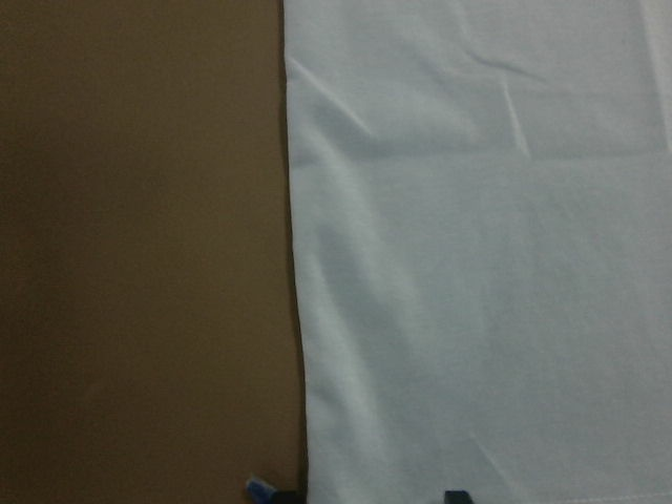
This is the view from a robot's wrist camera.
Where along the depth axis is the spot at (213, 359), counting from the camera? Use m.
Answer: Roughly 0.157 metres from the viewpoint.
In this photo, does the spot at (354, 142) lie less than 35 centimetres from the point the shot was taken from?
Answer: yes
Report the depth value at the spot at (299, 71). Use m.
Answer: Somewhere near 0.174 metres.
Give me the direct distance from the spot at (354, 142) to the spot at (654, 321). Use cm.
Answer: Somewhere around 12.4 centimetres.
